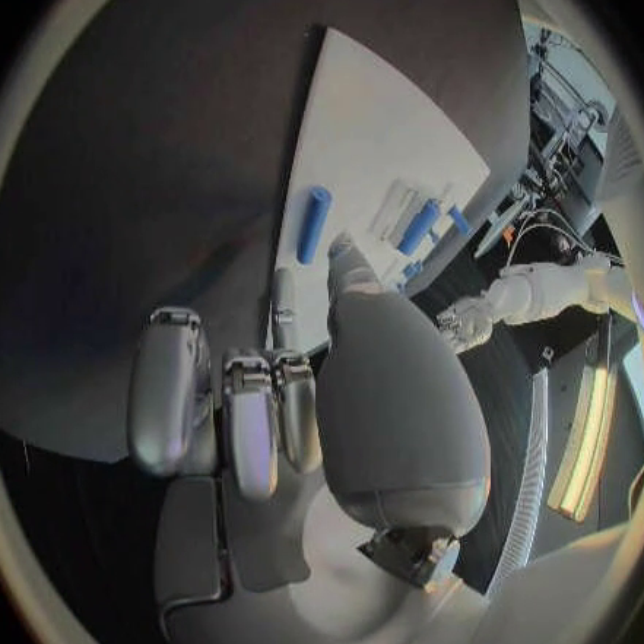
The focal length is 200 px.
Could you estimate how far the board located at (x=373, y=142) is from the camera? about 11.9 cm
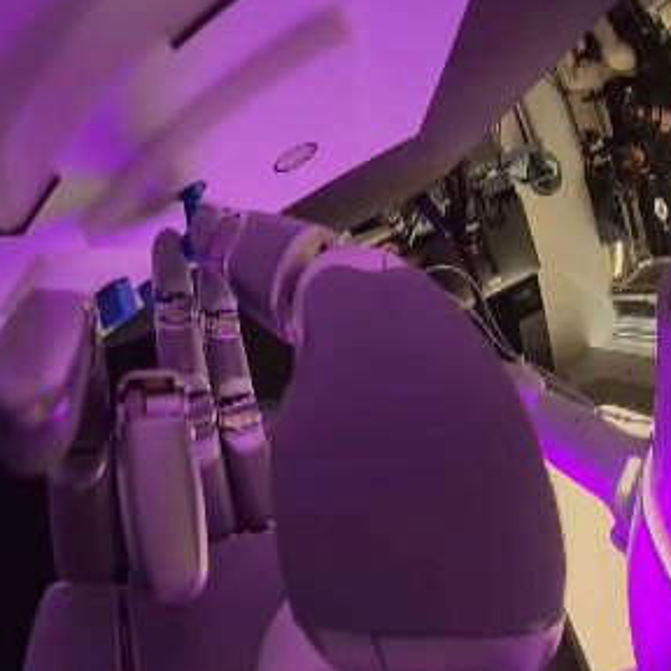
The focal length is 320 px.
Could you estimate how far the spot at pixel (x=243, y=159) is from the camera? about 11.6 cm
